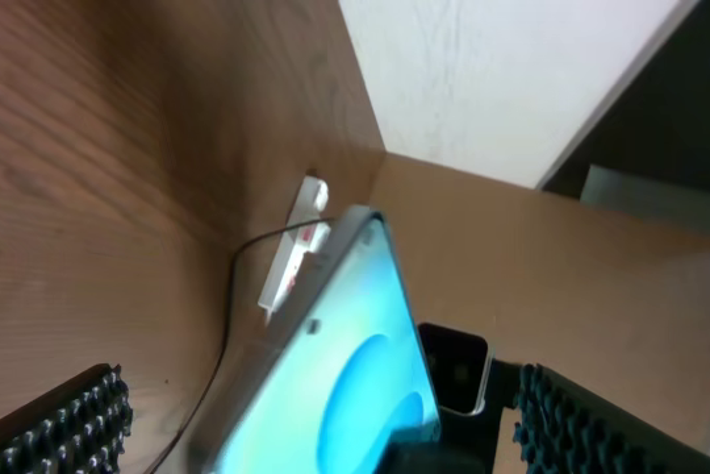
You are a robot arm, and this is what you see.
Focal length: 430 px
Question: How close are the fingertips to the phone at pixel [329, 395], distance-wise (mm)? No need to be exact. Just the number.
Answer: 4

